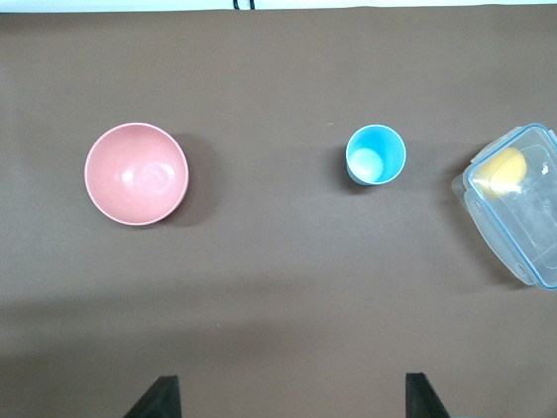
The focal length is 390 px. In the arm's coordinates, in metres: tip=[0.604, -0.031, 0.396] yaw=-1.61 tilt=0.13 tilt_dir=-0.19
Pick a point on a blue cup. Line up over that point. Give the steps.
Blue cup: at (375, 151)
Going straight down, the gripper lands at: (304, 282)
Gap right in the picture ~ 0.105 m
Gap up in the picture ~ 0.191 m
Picture right, in the arm's axes = (cos(yaw), sin(yaw)) = (cos(-1.61), sin(-1.61)) = (-0.039, -0.999)
Picture up, in the arm's axes = (-sin(yaw), cos(yaw)) = (0.999, -0.039)
Move = gap right * picture right + gap up * picture up = 0.105 * (-0.039, -0.999) + 0.191 * (0.999, -0.039) = (0.187, -0.112) m
Target = tip + move = (0.604, -0.031) + (0.187, -0.112) = (0.791, -0.143) m
Distance to move = sqrt(0.187**2 + (-0.112)**2) = 0.218 m
Lined up before moving (within 0.02 m)? 0.218 >= 0.02, so no
